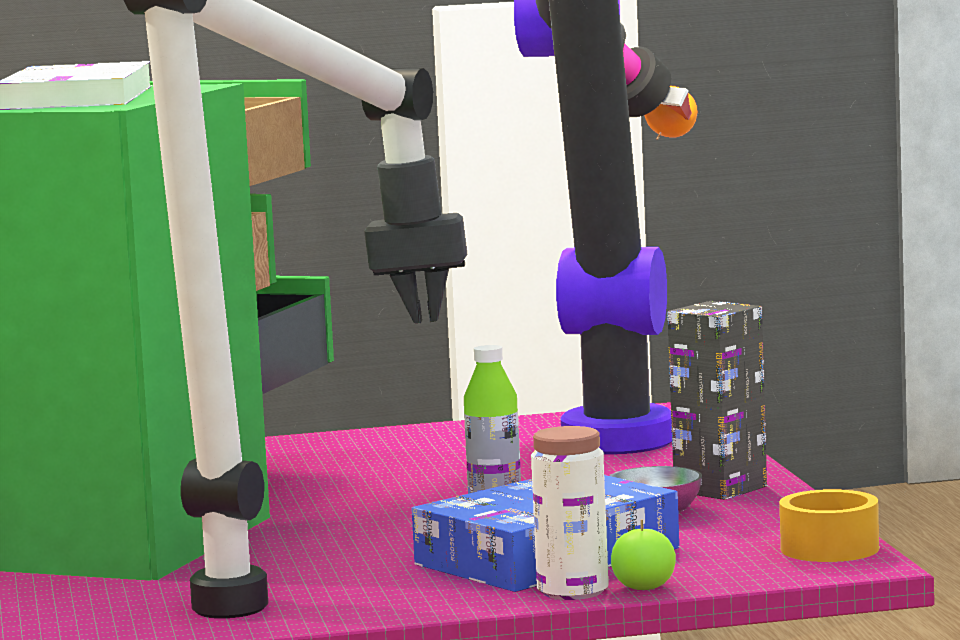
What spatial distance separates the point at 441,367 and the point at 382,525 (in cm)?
244.2

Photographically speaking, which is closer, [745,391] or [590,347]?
[745,391]

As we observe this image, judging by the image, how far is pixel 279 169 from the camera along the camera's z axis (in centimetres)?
305.5

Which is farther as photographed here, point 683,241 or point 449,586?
point 683,241

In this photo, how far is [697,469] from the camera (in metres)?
3.005

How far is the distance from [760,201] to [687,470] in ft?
8.538

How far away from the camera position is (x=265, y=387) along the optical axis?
303.4cm

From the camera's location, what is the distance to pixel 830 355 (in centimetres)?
560.6

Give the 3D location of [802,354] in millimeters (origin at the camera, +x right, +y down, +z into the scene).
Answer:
(630, 67, 5589)

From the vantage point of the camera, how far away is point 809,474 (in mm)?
5632

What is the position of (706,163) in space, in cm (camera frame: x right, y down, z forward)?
(43.3, -29.9, 547.2)

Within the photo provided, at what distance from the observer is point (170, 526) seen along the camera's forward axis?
9.178ft

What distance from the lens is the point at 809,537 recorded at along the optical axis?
107.33 inches

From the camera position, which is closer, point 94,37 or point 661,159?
point 94,37

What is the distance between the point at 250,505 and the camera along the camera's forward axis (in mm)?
2628

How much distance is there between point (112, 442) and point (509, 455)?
44.4 centimetres

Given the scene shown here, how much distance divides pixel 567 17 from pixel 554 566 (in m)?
0.721

